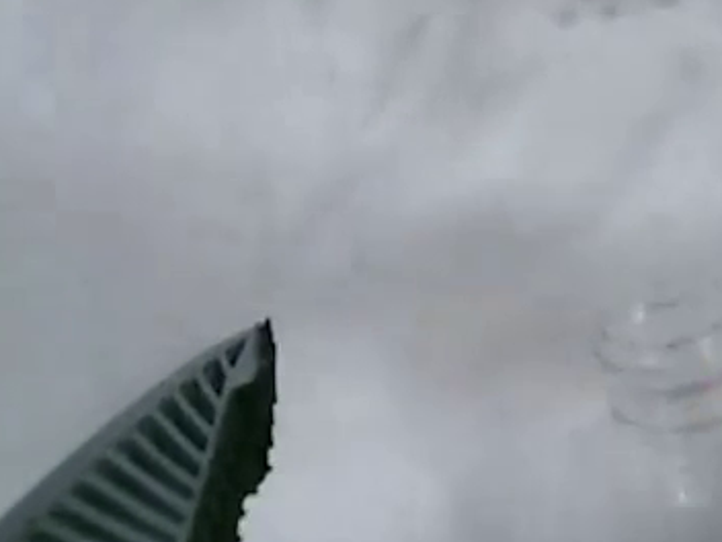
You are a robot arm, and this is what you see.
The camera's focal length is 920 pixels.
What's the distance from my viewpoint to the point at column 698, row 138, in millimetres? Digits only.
129

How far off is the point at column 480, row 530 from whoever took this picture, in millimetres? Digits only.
148

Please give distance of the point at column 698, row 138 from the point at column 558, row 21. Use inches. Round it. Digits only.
1

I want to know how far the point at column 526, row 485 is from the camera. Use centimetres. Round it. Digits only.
15

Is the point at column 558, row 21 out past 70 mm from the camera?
Yes.

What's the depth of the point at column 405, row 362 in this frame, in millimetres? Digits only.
139

